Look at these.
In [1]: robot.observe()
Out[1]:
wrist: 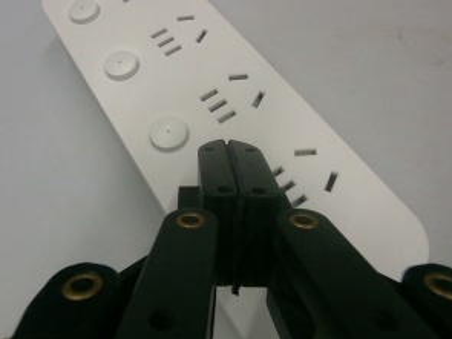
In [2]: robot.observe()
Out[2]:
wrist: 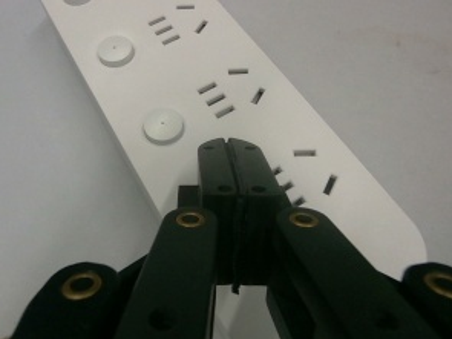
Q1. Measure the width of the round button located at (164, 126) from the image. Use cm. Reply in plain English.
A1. About 1.4 cm across.

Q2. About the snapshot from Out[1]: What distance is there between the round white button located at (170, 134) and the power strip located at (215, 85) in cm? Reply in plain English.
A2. approx 2.8 cm

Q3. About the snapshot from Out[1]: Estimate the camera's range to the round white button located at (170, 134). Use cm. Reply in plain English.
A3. The camera is 12.6 cm from the round white button located at (170, 134).

